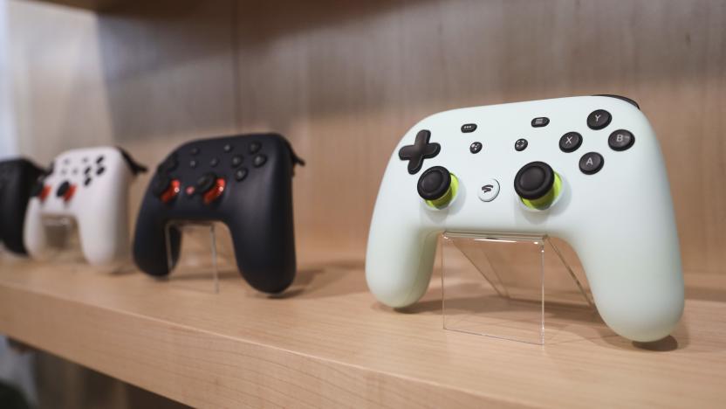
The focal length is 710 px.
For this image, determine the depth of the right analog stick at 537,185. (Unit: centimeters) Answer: 33.8cm
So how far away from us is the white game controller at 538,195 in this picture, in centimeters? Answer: 33.7cm
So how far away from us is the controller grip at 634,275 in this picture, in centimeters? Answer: 32.4cm
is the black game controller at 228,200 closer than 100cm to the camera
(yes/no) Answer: Yes
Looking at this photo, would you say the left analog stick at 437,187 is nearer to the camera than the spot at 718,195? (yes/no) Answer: Yes
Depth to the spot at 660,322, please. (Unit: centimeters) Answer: 32.1cm
